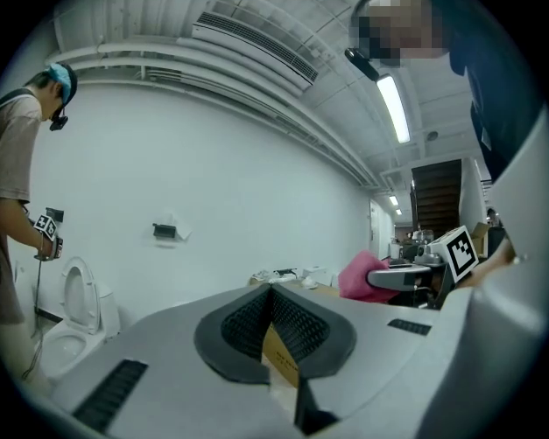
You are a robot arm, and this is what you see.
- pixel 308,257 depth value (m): 1.7
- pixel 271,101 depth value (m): 1.1
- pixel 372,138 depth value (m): 1.8
